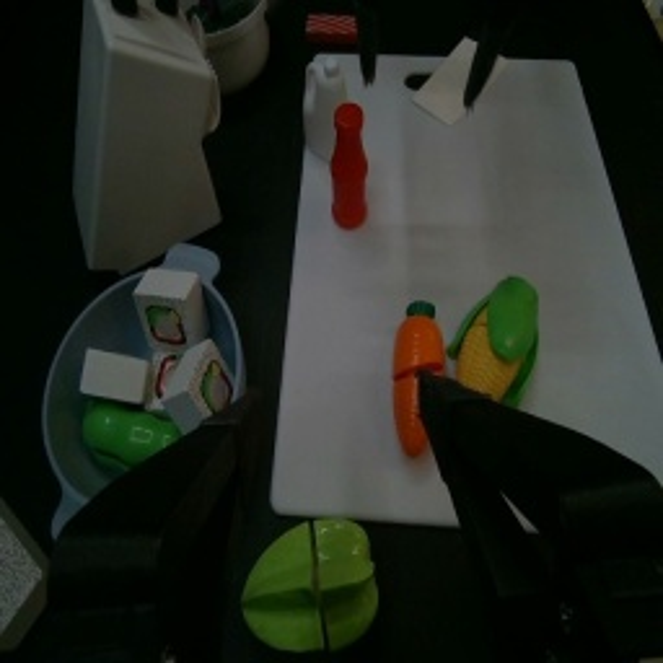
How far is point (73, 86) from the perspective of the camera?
0.433 m

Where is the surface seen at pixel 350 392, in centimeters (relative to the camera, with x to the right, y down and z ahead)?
(1.3, 3.2, 30.1)

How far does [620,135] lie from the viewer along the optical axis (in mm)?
387

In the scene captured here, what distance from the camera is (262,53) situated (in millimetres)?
426

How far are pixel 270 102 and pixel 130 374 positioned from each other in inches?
10.31

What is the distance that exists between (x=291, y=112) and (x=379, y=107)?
0.089 metres

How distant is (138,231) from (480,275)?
0.280 metres

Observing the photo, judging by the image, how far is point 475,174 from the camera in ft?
1.223

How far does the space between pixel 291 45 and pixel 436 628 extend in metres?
0.441

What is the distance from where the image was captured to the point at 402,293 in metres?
0.330

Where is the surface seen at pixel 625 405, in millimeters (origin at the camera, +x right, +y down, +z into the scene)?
(214, 39, 293)

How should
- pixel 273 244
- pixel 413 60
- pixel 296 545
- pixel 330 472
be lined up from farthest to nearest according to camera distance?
pixel 413 60, pixel 273 244, pixel 330 472, pixel 296 545

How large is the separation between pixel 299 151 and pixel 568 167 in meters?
0.252

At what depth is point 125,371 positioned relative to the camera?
259mm

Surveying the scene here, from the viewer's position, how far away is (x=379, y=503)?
272 millimetres

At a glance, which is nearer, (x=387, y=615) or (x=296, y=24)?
(x=387, y=615)

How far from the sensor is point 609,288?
32.7 cm

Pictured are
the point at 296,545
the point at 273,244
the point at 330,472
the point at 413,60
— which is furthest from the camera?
the point at 413,60

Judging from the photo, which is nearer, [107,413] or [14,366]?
[107,413]

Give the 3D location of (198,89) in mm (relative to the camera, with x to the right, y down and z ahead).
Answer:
(-96, -131, 287)

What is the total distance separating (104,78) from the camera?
25.7cm

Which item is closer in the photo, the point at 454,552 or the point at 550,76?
the point at 454,552

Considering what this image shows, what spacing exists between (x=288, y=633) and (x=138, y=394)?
0.464 feet
